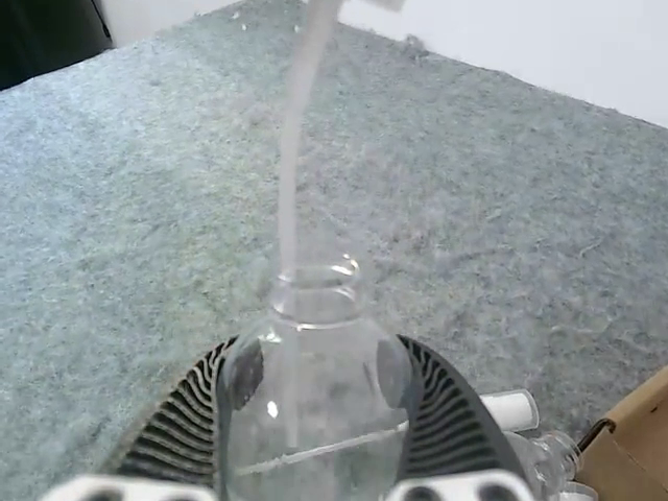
- Could you figure out which of pixel column 589, row 209 and pixel column 607, row 302 is farther away?
- pixel column 589, row 209
- How far is the dip tube located at column 294, row 157 from where the picture was taken? (in centimeters)
- 35.6 centimetres
- From the camera's viewpoint, is pixel column 98, row 382 closer in than pixel column 534, row 143? (yes/no)
- yes
